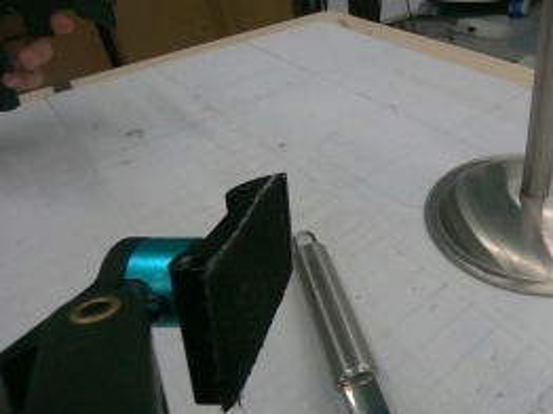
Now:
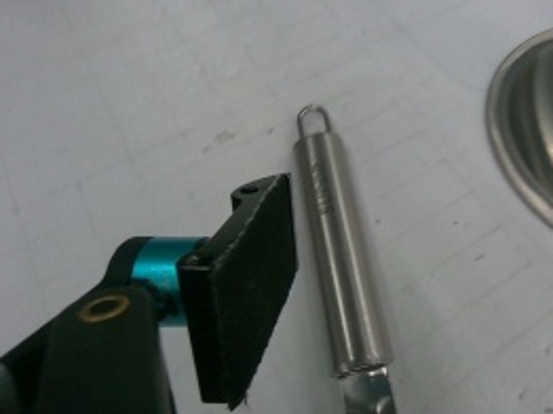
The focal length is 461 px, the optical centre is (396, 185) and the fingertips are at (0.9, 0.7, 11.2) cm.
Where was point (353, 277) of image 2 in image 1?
[342, 322]
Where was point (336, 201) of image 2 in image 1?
[326, 280]
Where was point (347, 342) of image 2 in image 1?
[341, 360]
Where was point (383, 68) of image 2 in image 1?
[349, 204]
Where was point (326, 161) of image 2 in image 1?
[315, 259]
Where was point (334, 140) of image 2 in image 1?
[320, 247]
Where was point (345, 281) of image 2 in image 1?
[336, 325]
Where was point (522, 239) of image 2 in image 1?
[463, 291]
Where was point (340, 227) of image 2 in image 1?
[330, 295]
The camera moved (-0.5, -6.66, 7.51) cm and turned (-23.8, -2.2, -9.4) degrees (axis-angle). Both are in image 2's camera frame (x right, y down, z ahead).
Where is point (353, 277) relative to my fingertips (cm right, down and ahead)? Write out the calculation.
In image 1: (342, 322)
Lens distortion: small
Corrected for the turn = (342, 322) rotated by (23.8, 2.2, 9.4) degrees = (356, 118)
Shift in y = 118 − 277 = -159 px
Pixels from centre = 118 − 185 = -67 px
Depth = (focal length × move down − pixels from centre × move ahead) / shift = (461 × (-6.66) − (-67) × 7.51) / (-159) = (-3070.26 − (-503.17)) / (-159) = -2567.09 / (-159) = 16.1 cm
Right of the camera = (x − centre x) × depth / focal length = (353 − 396) × 16.1 / 461 = -1.5 cm
Down from the camera = (y − centre y) × depth / focal length = (277 − 185) × 16.1 / 461 = 3.2 cm
Offset = (right, down, depth) − fingertips = (-1.5, 3.2, 16.1) − (0.9, 0.7, 11.2) = (-2.4, 2.5, 4.9) cm
Would closing now pinch that exact spot? no
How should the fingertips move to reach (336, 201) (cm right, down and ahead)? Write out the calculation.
In image 1: (326, 280)
Lens distortion: small
Corrected for the turn = (326, 280) rotated by (23.8, 2.2, 9.4) degrees = (345, 75)
Shift in y = 75 − 201 = -126 px
Pixels from centre = 75 − 185 = -110 px
Depth = (focal length × move down − pixels from centre × move ahead) / shift = (461 × (-6.66) − (-110) × 7.51) / (-126) = (-3070.26 − (-826.1)) / (-126) = -2244.16 / (-126) = 17.8 cm
Right of the camera = (x − centre x) × depth / focal length = (336 − 396) × 17.8 / 461 = -2.3 cm
Down from the camera = (y − centre y) × depth / focal length = (201 − 185) × 17.8 / 461 = 0.6 cm
Offset = (right, down, depth) − fingertips = (-2.3, 0.6, 17.8) − (0.9, 0.7, 11.2) = (-3.2, -0.1, 6.6) cm
Would closing now pinch that exact spot? no
